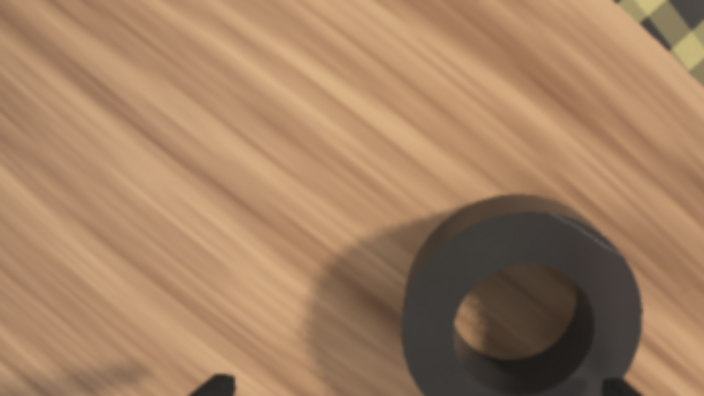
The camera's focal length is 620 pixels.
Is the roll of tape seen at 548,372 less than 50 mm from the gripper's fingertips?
yes

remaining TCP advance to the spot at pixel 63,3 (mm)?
20 mm

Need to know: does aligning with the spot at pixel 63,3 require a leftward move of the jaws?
yes

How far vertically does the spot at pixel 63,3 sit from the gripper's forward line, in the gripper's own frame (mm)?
up 92 mm

